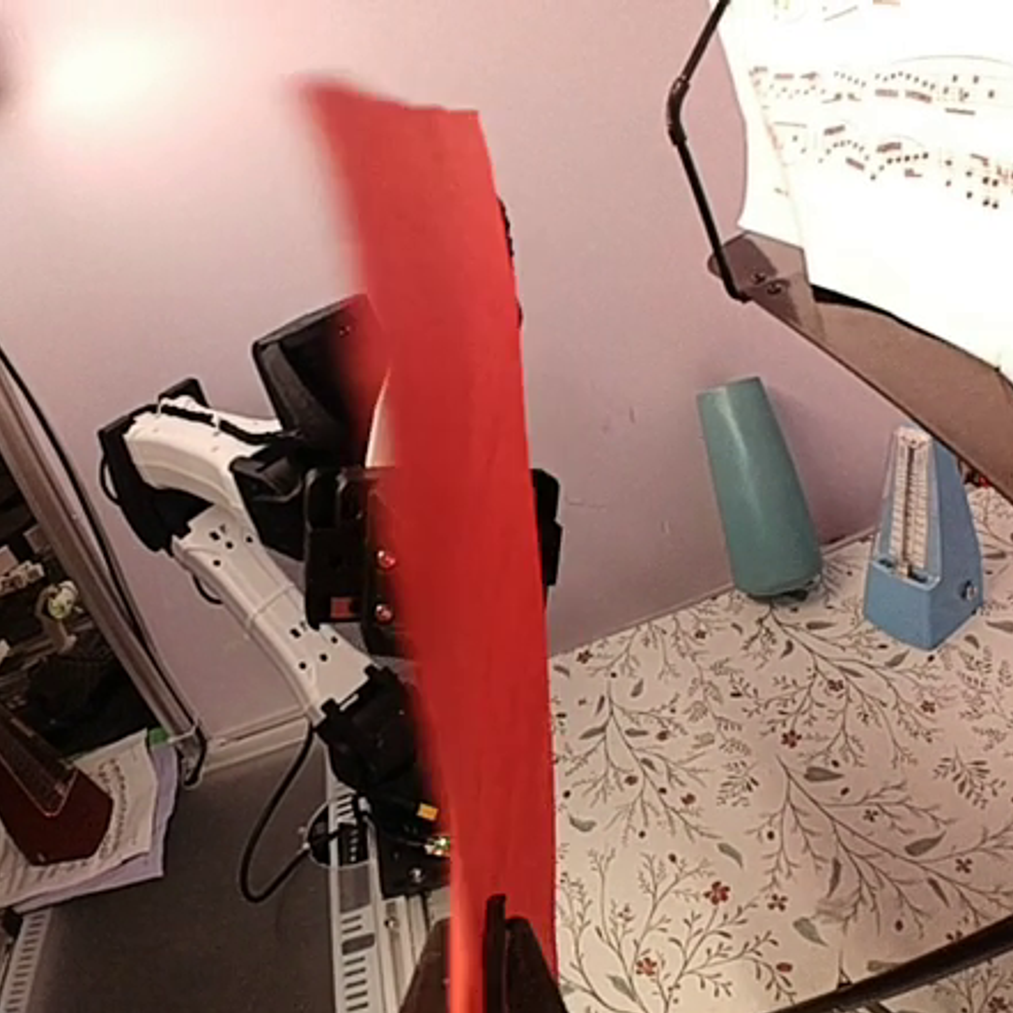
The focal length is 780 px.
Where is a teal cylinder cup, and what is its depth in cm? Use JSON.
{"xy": [756, 483], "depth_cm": 73.4}
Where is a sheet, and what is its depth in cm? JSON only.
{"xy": [936, 138], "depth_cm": 13.9}
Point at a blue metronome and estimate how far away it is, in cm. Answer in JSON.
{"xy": [924, 573], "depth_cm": 63.1}
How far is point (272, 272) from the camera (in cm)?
67.3
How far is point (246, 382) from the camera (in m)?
0.71
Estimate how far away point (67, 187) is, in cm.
60.3
